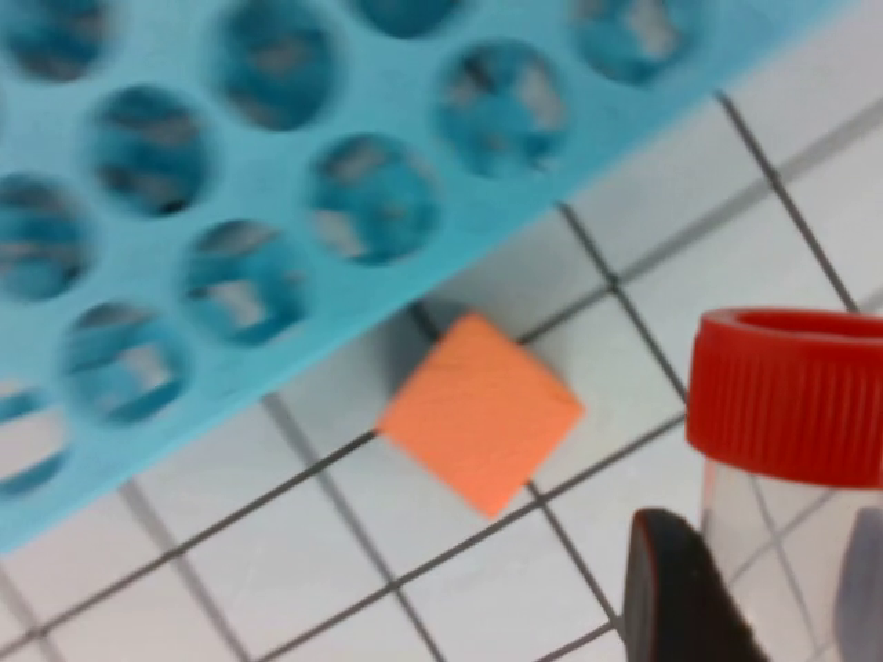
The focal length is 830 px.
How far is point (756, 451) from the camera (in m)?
0.09
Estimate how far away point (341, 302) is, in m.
0.17
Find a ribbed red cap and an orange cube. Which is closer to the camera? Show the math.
Ribbed red cap: pixel (787, 402), depth: about 9.0 cm
Orange cube: pixel (482, 413), depth: about 19.0 cm
Compare the depths: 9.0 < 19.0
Closer to the camera: ribbed red cap
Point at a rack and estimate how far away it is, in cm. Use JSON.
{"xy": [262, 174], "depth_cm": 17.2}
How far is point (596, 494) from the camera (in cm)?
22.7
